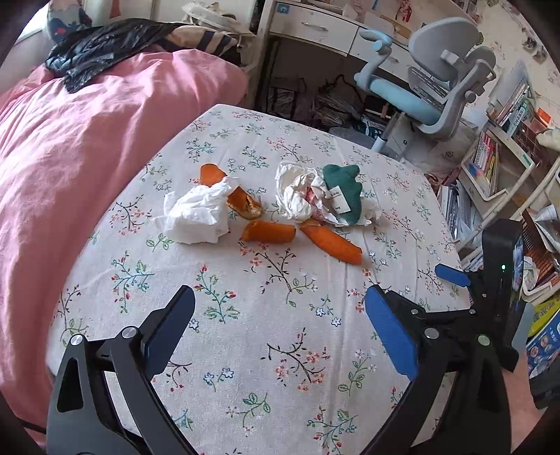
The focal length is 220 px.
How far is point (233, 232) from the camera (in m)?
0.212
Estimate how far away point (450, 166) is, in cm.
75.2
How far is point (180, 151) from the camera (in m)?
0.265
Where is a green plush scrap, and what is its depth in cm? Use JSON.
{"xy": [346, 191], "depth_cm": 22.7}
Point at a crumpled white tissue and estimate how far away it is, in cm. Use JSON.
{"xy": [197, 215], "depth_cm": 16.0}
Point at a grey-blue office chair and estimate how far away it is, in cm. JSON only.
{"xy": [420, 94], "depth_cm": 53.3}
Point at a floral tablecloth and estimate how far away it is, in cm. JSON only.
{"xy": [280, 315], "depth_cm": 17.3}
